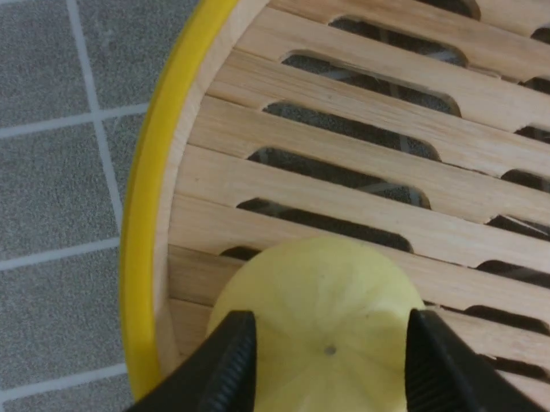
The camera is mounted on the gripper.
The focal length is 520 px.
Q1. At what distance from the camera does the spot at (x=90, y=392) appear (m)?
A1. 0.166 meters

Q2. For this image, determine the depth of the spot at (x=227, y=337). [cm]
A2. 9.9 centimeters

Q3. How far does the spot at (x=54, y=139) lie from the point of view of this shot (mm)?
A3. 165 millimeters

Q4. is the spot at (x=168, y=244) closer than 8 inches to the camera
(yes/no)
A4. yes

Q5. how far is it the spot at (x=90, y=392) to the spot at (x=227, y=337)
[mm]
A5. 89 millimeters

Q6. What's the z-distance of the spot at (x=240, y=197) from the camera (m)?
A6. 0.142 meters

